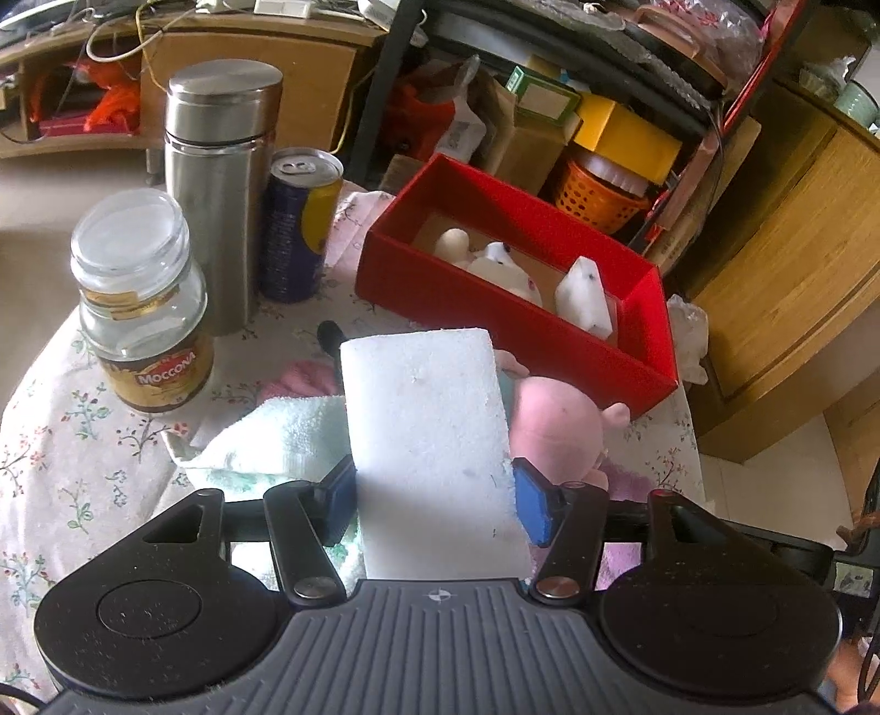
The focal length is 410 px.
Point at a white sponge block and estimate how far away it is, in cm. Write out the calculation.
Position in the image: (423, 395)
Opposite edges: (356, 468), (508, 450)
Size in pixels = √((508 - 356)² + (468 - 450)²) = 153 px
Actual size ≈ 4.7 cm
Distance from the camera = focal length × actual size / size in pixels = 410 × 4.7 / 153 = 12.6 cm
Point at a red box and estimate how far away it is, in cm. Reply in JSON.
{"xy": [399, 276], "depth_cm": 30.7}
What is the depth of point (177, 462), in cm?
19.0
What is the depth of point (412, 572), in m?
0.113
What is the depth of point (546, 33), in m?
0.434
